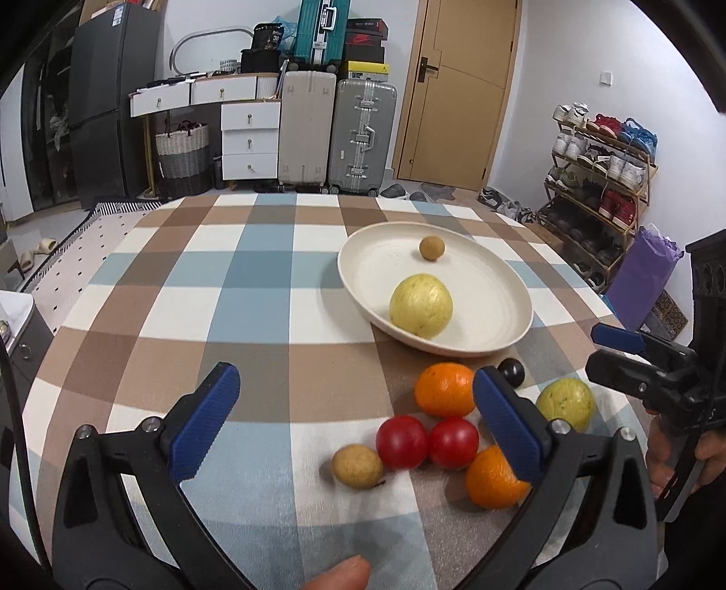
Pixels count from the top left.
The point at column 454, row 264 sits 31.6 centimeters from the camera.
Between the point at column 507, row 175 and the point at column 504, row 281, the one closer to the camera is the point at column 504, row 281.
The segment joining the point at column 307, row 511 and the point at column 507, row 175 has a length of 256.7 centimeters.
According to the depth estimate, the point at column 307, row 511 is 11.0 centimeters from the camera.
